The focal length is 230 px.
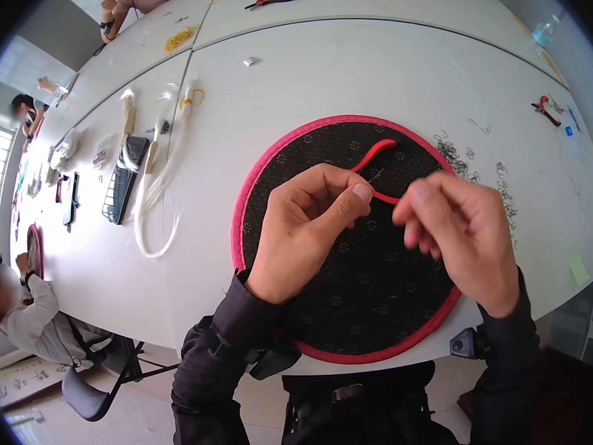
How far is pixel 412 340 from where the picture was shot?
218 millimetres

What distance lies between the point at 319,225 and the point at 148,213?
0.295 metres

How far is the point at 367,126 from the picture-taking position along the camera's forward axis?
0.849 feet

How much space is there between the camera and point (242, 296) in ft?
0.587

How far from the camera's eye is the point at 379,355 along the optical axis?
8.74 inches

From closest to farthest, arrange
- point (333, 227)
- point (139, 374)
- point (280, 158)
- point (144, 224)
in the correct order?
point (333, 227)
point (280, 158)
point (144, 224)
point (139, 374)

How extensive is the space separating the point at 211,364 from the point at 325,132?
0.298 metres

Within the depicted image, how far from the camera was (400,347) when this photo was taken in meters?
0.219

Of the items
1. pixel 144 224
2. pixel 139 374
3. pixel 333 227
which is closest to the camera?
pixel 333 227

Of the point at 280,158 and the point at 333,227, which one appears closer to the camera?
the point at 333,227

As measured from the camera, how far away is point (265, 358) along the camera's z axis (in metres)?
0.200

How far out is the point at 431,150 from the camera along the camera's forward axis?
0.244 metres

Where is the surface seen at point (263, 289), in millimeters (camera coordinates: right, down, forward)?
(-27, 52, 173)

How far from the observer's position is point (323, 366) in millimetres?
241

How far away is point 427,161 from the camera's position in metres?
0.242

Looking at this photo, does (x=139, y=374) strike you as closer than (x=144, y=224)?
No

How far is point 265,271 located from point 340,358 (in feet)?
0.499

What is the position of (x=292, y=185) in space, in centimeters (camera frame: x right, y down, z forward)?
(-0.3, -3.0, 18.1)

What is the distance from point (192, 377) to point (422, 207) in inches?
11.02

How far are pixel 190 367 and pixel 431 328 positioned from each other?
28.7cm

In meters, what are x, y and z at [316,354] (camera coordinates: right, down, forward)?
(0.023, 0.153, 0.232)

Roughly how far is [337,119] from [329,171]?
0.417 ft
